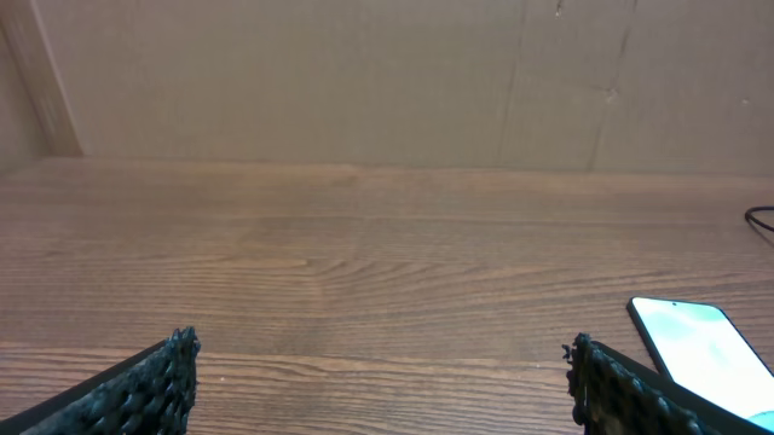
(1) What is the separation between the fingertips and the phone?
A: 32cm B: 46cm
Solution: A
